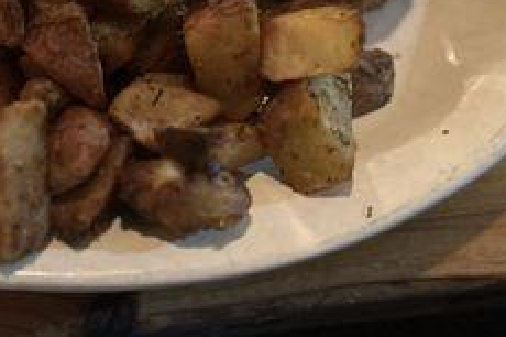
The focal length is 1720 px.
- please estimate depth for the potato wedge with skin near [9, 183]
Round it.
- About 45 cm.
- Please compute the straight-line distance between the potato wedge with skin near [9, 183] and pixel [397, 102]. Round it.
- The distance is about 13 cm.
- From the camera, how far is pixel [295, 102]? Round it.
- It's 47 cm away.
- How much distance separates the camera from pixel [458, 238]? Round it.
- 50 cm or so.
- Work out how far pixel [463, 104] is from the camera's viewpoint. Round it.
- It's roughly 51 cm from the lens.
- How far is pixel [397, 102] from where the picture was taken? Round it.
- Its depth is about 52 cm.
